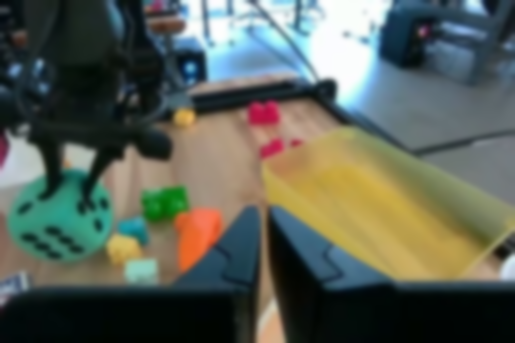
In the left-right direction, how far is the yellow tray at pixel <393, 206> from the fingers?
right 211 millimetres
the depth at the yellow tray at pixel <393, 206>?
446 millimetres
